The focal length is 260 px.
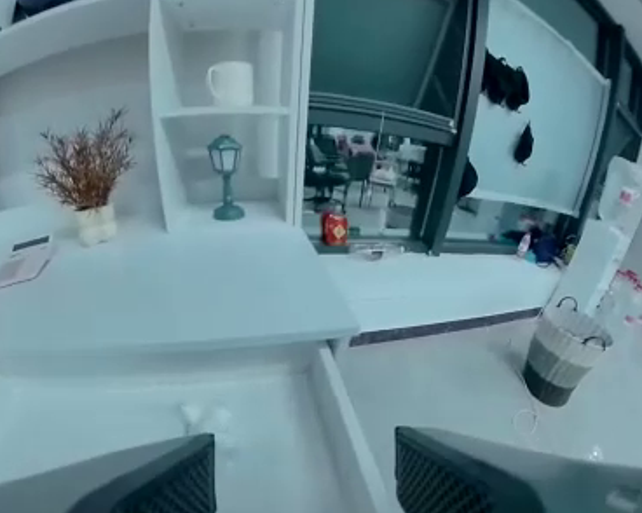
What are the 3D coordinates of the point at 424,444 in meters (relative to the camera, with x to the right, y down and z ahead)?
(0.034, 0.056, 0.066)

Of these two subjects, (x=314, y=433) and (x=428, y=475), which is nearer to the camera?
(x=428, y=475)

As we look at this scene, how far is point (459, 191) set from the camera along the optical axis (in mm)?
1458

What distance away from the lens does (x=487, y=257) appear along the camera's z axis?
170.1 cm

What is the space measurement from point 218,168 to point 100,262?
1.019 ft

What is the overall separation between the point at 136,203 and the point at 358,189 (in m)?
1.07

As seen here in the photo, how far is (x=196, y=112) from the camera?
0.47 m

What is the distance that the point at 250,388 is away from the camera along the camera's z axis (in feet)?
1.12

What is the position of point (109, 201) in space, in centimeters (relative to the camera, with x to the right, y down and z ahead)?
(-45.4, -13.9, 47.7)

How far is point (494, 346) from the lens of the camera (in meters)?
1.43

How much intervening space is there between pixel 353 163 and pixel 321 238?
420mm

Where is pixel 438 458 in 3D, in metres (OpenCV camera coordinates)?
(0.035, 0.054, 0.057)

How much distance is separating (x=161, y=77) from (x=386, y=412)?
1296 millimetres

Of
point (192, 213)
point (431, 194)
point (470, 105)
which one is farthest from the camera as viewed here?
point (431, 194)

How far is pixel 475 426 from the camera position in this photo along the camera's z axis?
916 mm

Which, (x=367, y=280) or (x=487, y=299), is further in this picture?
(x=487, y=299)

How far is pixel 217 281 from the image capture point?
374 mm

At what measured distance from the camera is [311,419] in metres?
0.31

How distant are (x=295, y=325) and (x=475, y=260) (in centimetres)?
167.9

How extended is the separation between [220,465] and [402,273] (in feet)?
4.07

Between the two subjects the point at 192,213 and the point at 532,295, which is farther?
the point at 532,295

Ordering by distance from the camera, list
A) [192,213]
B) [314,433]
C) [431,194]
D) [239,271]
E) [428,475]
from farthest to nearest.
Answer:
1. [431,194]
2. [192,213]
3. [239,271]
4. [314,433]
5. [428,475]

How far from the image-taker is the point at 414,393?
3.517ft
